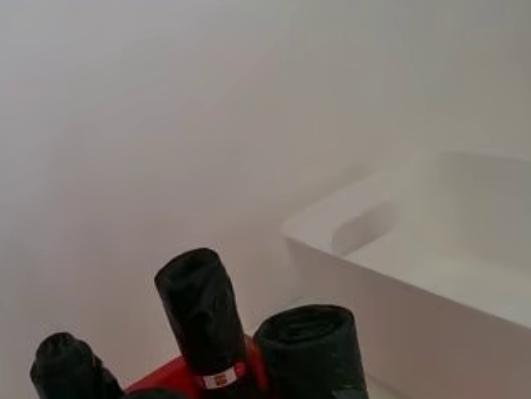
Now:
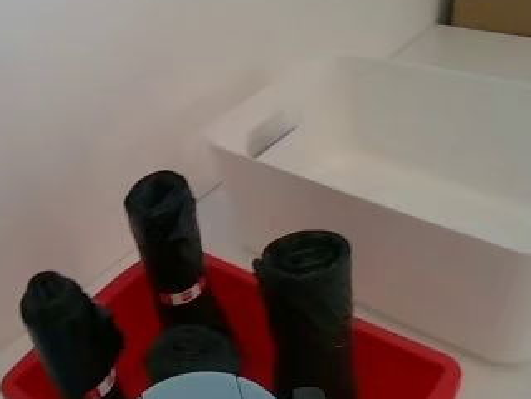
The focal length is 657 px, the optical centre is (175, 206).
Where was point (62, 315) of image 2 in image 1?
[65, 372]
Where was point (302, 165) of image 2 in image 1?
[402, 268]
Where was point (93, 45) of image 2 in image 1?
[170, 139]
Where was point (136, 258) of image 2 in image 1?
hidden
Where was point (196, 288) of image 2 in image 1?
[231, 373]
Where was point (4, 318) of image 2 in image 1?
out of view
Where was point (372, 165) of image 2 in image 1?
[482, 270]
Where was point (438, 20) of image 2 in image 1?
out of view
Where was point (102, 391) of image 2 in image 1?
out of view
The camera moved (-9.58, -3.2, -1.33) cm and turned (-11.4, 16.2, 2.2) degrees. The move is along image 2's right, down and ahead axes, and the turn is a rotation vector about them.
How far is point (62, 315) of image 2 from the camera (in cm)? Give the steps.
Match in image 1: (65, 372)
Lens distortion: small
Without the rotation = (65, 372) rotated by (11.4, -16.2, -2.2) degrees = (-130, 254)
Shift in x = -130 - 62 = -192 px
Pixels from centre = -130 - 175 = -305 px
Depth = (focal length × move right - pixels from centre × move ahead) / shift = (657 × (-9.58) - (-305) × (-1.33)) / (-192) = (-6294.06 - 405.65) / (-192) = -6699.71 / (-192) = 34.9 cm
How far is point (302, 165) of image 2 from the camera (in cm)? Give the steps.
Match in image 1: (402, 268)
Lens distortion: small
Without the rotation = (402, 268) rotated by (11.4, -16.2, -2.2) degrees = (207, 131)
Shift in x = 207 - 302 = -95 px
Pixels from centre = 207 - 175 = 32 px
Depth = (focal length × move right - pixels from centre × move ahead) / shift = (657 × (-9.58) - 32 × (-1.33)) / (-95) = (-6294.06 - (-42.56)) / (-95) = -6251.5 / (-95) = 65.8 cm
